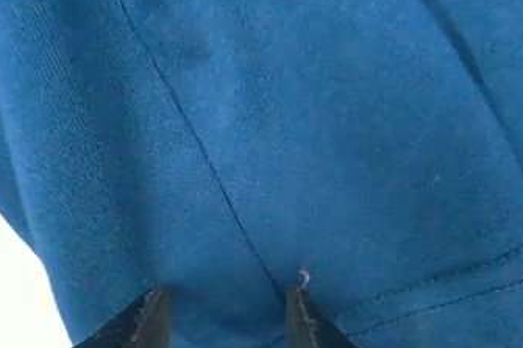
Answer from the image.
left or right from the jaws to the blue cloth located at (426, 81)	right
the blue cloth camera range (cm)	12.0
